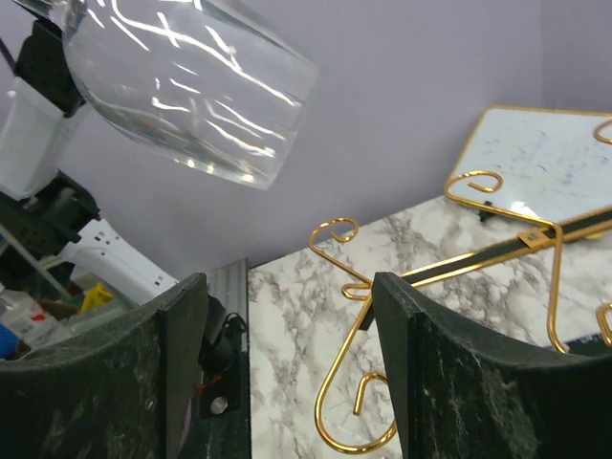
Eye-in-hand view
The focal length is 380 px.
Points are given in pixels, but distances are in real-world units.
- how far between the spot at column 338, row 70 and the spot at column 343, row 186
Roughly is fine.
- 246 mm
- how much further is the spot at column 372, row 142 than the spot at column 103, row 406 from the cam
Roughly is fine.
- 729 mm
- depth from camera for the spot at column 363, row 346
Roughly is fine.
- 603 mm
